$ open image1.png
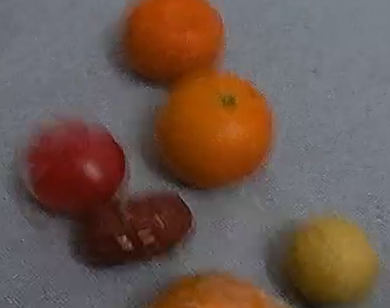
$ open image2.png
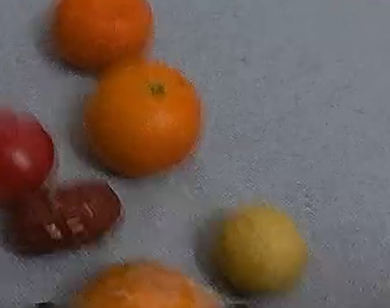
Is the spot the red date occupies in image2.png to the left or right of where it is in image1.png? left
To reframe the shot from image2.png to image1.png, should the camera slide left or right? left
